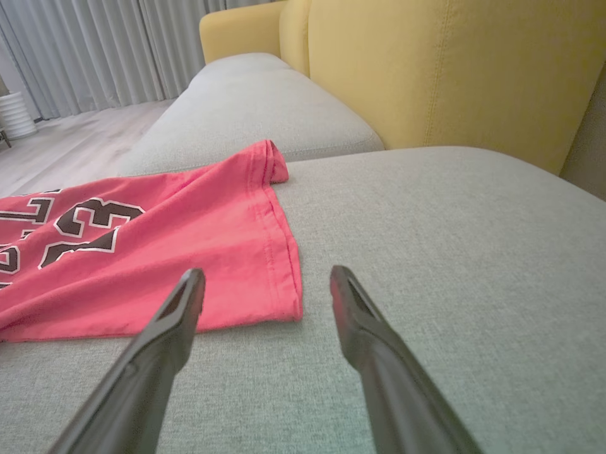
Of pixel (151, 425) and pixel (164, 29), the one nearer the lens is pixel (151, 425).
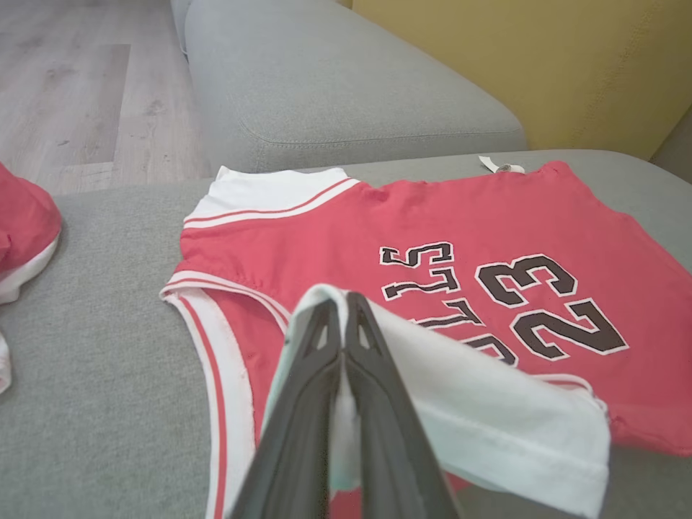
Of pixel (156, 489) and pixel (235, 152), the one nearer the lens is pixel (156, 489).
